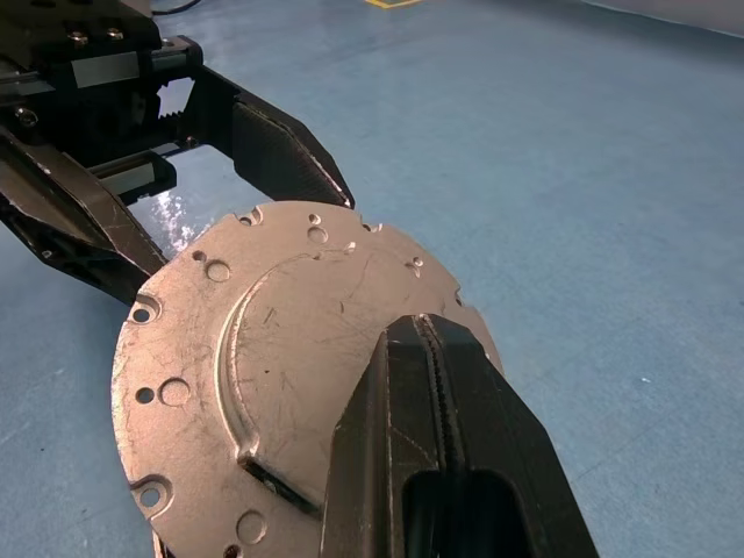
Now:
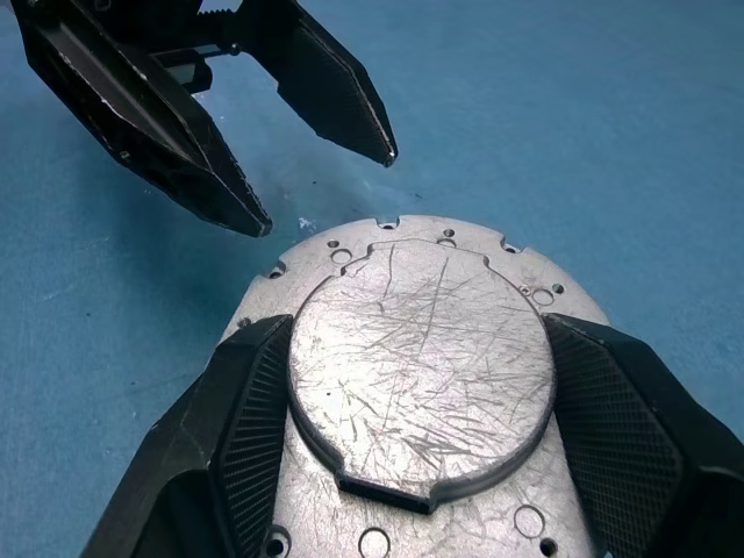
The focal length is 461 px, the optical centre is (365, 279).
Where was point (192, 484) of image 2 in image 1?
on the gripper
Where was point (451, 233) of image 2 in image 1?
moved
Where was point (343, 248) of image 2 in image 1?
moved
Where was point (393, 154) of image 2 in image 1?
moved
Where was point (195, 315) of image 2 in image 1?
hidden
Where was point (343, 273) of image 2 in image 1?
moved
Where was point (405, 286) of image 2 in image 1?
moved
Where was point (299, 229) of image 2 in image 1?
hidden
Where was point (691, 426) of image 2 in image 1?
on the gripper
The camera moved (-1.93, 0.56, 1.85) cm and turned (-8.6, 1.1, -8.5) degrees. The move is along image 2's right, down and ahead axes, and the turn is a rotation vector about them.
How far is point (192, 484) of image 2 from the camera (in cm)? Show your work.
Same point in image 1: it moves with the camera, so can't triangulate
Depth by eye ~ 6.0 cm
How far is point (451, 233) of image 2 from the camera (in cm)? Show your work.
Same point in image 1: it moved, so can't triangulate
Depth by eye ~ 12.8 cm
